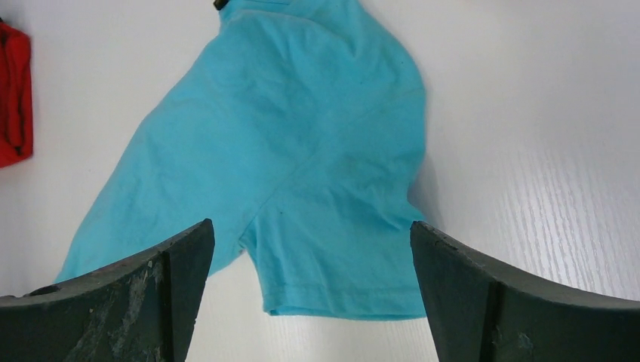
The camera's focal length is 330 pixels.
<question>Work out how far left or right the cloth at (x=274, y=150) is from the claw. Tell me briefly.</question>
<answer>4 centimeters to the left, approximately.</answer>
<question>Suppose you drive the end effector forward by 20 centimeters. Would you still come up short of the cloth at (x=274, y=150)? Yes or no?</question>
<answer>No.</answer>
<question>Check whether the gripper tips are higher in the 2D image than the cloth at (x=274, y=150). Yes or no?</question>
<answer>No.</answer>
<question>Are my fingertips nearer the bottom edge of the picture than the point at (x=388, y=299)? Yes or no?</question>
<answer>No.</answer>
